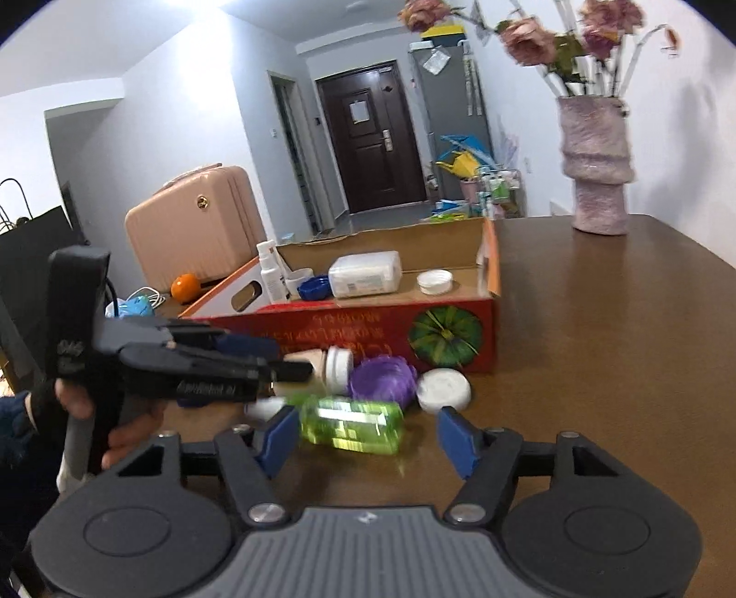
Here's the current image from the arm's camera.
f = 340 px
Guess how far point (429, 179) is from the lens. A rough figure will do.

Around 3.9 metres.

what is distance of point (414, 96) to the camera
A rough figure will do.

Depth: 3.7 metres.

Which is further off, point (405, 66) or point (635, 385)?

Point (405, 66) sits farther back.

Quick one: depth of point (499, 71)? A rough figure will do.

1.5 metres.

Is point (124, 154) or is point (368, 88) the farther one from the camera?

Point (368, 88), it's more distant.

